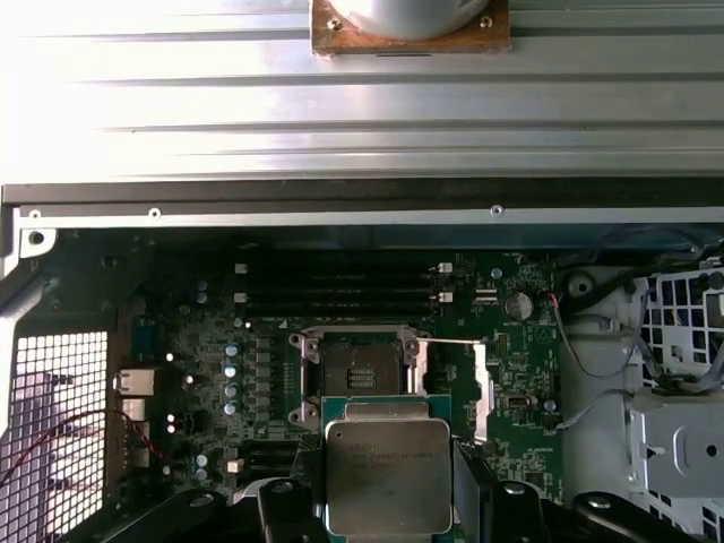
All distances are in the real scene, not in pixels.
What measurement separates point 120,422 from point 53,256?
0.147m

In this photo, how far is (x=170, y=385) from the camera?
0.319 meters

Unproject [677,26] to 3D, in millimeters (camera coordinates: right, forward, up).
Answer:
(247, 347, 196)

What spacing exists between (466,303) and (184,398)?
214mm

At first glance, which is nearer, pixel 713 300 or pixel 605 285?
pixel 713 300

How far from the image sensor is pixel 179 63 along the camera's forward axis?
14.07 inches

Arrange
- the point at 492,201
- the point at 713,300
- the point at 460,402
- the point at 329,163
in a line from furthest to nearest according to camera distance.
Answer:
1. the point at 329,163
2. the point at 460,402
3. the point at 713,300
4. the point at 492,201

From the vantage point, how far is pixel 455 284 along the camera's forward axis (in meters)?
0.325

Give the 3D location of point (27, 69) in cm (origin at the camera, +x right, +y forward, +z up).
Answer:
(-27.2, 36.0, 16.8)

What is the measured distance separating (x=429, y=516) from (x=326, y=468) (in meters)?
0.037

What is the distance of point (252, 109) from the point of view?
0.354 metres

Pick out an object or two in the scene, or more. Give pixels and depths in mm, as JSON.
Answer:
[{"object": "cpu", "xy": [388, 474], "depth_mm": 145}]

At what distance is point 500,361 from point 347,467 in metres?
0.203

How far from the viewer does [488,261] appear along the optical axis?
326mm

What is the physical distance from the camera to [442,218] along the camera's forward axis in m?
0.178

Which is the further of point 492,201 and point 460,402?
point 460,402

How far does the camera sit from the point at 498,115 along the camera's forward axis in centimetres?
34.9

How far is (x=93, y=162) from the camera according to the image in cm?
35.2
